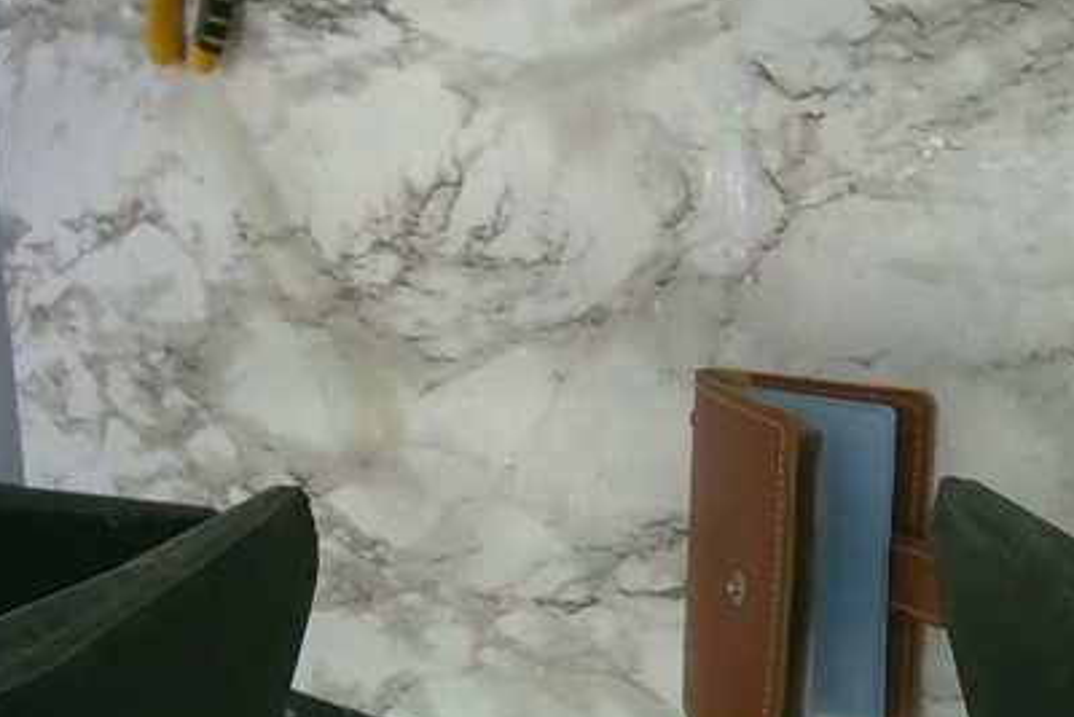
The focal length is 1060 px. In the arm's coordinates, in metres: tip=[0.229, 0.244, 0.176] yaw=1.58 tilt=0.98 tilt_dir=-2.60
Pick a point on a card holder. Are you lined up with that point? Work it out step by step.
Card holder: pixel (753, 447)
Going straight down, the gripper lands at: (1009, 407)
Gap right in the image ≈ -0.050 m
Gap up in the image ≈ -0.009 m
Image right, in the arm's axes = (cos(yaw), sin(yaw)) = (cos(1.58), sin(1.58)) = (-0.009, 1.000)
Image up, in the arm's axes = (-sin(yaw), cos(yaw)) = (-1.000, -0.009)
Move = gap right × image right + gap up × image up = -0.050 × (-0.009, 1.000) + (-0.009) × (-1.000, -0.009) = (0.009, -0.050) m
New position = tip + move = (0.229, 0.244) + (0.009, -0.050) = (0.238, 0.194) m
Length of the move = √(0.009² + (-0.050)²) = 0.051 m
Lined up (within 0.02 m)? 0.051 ≥ 0.02, so no
